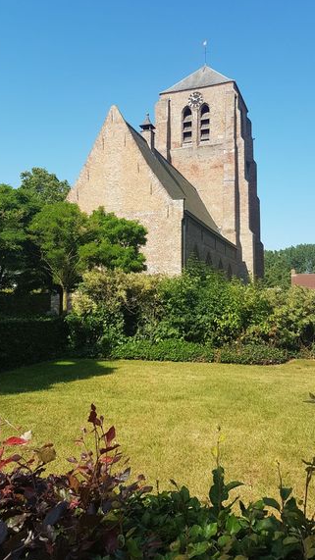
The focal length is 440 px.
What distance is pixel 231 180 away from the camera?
33.3 metres

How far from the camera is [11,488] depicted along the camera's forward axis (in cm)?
160

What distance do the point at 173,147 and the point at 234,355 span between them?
25178 mm

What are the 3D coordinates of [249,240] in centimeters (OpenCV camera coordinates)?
(737, -315, 3470)

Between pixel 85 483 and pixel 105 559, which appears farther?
pixel 85 483

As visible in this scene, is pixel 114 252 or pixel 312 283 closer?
pixel 114 252

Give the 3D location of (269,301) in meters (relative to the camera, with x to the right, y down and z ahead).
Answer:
(4.06, 0.78, 15.79)

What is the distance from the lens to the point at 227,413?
22.8ft

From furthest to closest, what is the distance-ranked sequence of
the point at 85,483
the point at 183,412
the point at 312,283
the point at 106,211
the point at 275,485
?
the point at 312,283
the point at 106,211
the point at 183,412
the point at 275,485
the point at 85,483

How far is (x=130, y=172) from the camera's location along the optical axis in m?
24.8

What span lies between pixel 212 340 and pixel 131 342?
281 cm

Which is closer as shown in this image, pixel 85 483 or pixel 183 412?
pixel 85 483

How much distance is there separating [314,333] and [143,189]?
1256 centimetres

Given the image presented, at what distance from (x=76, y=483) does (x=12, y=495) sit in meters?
0.23

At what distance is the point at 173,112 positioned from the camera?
3603cm

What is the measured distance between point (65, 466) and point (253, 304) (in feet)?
38.4

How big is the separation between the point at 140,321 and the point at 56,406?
28.9 feet

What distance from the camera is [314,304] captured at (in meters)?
16.0

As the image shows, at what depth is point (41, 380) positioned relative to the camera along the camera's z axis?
10204 mm

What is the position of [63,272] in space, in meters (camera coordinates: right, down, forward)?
(-4.16, -0.35, 19.27)

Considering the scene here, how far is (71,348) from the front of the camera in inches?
603

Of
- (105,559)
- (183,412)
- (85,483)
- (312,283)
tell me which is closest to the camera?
(105,559)

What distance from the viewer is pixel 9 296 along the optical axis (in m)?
25.1
